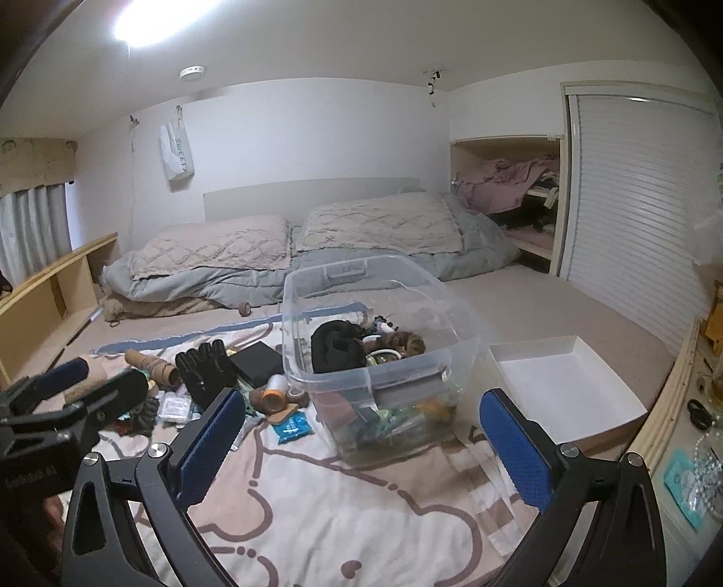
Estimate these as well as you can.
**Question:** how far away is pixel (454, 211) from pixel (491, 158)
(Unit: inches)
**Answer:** 22.6 in

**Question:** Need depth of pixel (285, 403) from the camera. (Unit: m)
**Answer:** 0.398 m

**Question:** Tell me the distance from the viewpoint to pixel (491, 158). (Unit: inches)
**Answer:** 49.9 in

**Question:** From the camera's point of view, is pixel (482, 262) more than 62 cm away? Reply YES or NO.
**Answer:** YES

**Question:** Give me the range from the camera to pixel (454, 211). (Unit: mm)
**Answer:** 1072 mm

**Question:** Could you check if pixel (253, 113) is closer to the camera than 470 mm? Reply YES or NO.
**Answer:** NO

